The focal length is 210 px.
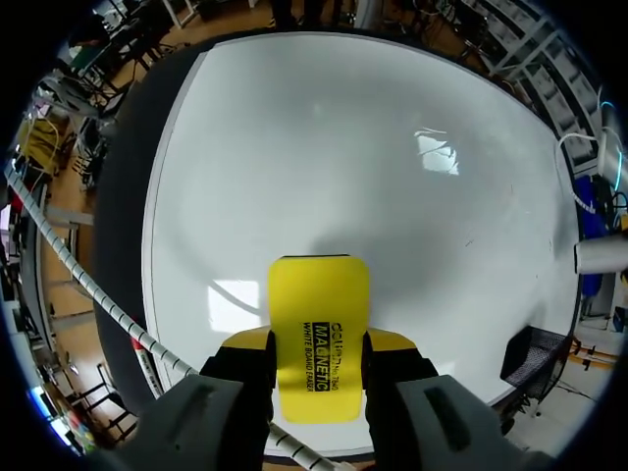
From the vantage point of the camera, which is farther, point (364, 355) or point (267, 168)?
point (267, 168)

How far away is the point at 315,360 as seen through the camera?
8.7cm

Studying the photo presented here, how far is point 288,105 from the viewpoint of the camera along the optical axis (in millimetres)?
179

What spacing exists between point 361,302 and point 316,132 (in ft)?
0.516

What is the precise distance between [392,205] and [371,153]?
0.053m

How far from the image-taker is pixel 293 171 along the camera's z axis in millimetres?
173

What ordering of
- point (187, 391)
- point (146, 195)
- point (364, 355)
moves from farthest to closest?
1. point (146, 195)
2. point (364, 355)
3. point (187, 391)

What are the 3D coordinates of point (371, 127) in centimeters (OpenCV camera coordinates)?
(5.2, -11.3, 18.0)

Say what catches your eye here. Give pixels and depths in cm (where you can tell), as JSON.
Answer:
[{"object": "mesh holder", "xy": [530, 358]}, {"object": "whiteboard", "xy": [373, 147], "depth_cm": 17.8}, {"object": "dark mat", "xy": [129, 196]}]

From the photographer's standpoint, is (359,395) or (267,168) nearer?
(359,395)

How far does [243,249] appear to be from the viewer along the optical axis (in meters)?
0.166

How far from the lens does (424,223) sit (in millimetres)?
174

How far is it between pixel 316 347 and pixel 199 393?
58 millimetres

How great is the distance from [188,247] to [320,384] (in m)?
0.158

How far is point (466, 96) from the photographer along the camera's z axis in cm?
19.3

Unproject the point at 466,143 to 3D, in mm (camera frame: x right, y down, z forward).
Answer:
(180, -118, 185)

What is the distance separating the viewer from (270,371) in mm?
72

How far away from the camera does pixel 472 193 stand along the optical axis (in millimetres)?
179
